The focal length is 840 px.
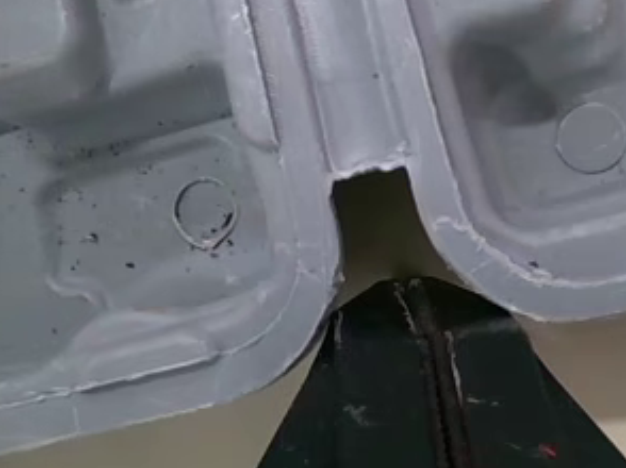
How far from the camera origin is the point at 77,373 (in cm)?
8.8

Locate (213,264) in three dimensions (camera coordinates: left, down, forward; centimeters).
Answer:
(1.2, 0.4, 10.4)

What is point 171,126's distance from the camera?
0.345ft

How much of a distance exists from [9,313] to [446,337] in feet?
0.194

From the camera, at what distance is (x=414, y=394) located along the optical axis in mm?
73

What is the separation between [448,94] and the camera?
8.9 centimetres

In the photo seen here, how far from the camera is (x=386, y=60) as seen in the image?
8.6 cm

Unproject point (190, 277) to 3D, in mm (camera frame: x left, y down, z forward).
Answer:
(15, 5, 104)

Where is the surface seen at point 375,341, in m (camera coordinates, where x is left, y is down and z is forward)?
(-0.006, 0.011, 0.082)

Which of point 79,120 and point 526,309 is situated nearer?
point 526,309

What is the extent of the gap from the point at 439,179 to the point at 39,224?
55mm

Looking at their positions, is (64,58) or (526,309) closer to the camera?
(526,309)

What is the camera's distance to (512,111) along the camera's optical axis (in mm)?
94

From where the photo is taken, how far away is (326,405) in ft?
0.242

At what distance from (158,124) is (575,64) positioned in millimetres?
51

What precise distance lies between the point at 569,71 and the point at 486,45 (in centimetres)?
1.1

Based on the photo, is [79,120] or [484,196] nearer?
[484,196]

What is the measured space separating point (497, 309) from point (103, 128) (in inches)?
2.11

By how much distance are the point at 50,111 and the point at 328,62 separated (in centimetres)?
3.9

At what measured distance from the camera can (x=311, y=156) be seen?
8.4cm

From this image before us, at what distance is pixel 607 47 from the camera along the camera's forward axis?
95mm
